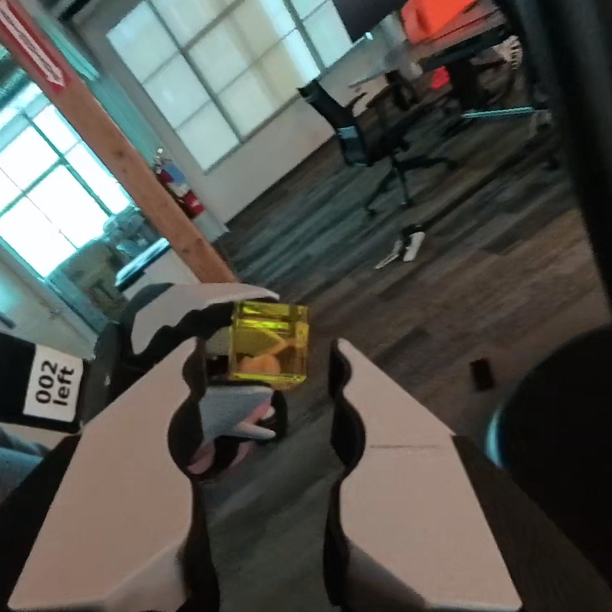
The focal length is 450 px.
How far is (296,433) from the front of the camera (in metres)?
1.98

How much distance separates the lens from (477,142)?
3.64 m

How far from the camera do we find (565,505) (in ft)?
0.96

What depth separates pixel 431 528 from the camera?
0.07 metres

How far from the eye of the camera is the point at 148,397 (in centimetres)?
10.0

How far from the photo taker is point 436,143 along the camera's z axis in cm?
420.7

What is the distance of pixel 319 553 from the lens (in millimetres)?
1378
